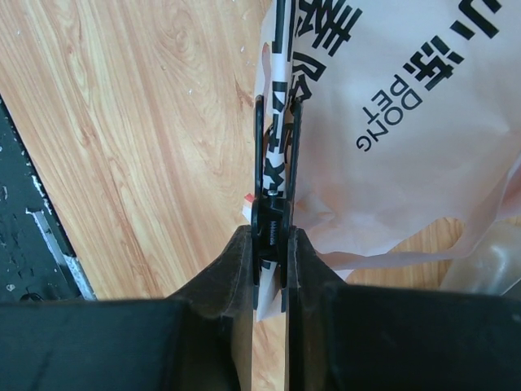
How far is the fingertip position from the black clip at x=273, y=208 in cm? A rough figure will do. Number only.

2

